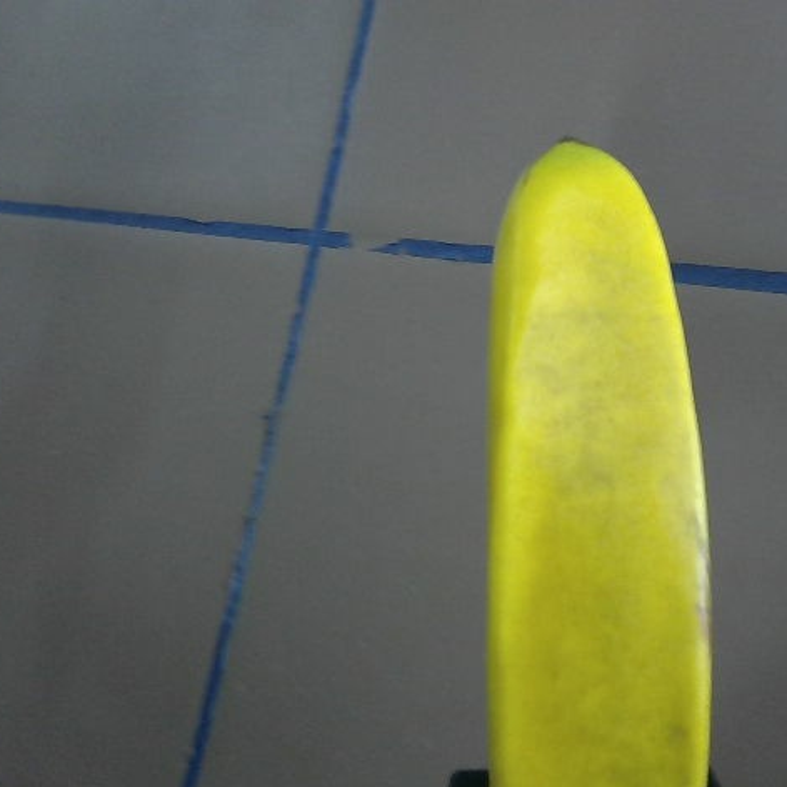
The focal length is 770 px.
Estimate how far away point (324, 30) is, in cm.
51.0
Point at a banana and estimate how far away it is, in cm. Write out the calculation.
Position in the image: (599, 529)
Endpoints: (491, 470), (701, 470)
Span in pixels = 701 - 491 = 210 px
Physical span ≈ 3.2 cm
Distance from the camera = focal length * physical span / span in pixels = 770 * 3.2 / 210 = 11.7 cm
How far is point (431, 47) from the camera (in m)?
0.470
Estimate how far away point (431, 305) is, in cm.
44.0
